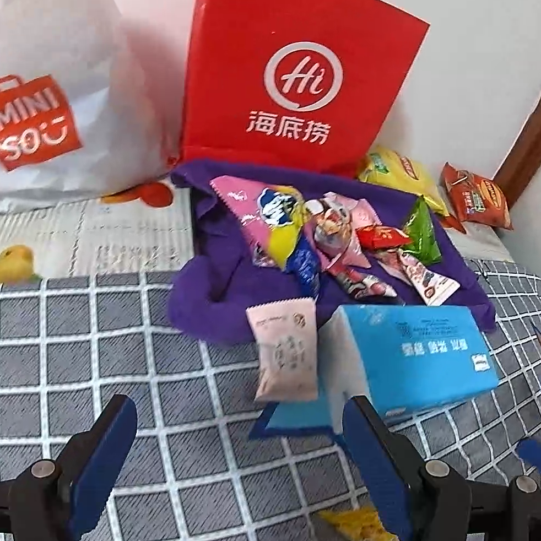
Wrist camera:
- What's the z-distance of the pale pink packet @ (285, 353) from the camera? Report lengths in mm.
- Somewhere near 234 millimeters.
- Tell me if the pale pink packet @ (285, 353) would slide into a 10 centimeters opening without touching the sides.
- Yes.
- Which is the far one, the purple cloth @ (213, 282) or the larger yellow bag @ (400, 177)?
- It's the larger yellow bag.
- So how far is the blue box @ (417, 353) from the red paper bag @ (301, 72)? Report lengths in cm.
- Roughly 29 centimeters.
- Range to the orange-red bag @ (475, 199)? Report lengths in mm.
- Maybe 490 millimeters.
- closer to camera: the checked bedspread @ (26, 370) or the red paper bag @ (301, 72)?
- Going with the checked bedspread.
